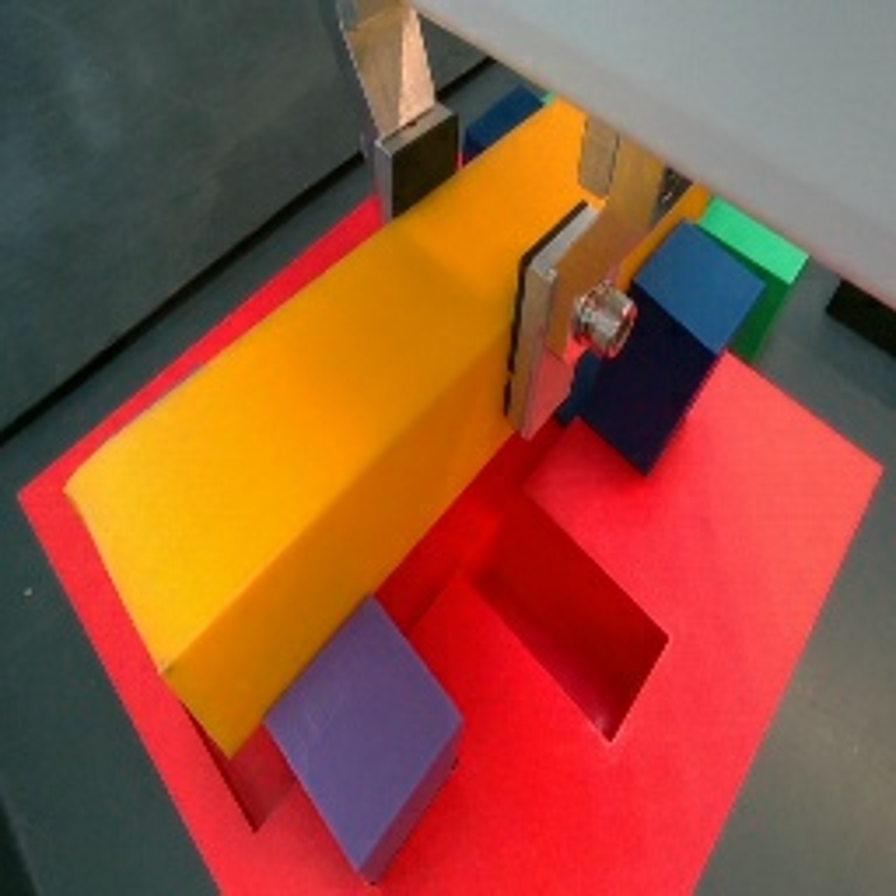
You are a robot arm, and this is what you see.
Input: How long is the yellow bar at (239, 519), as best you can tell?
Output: 14.1 cm
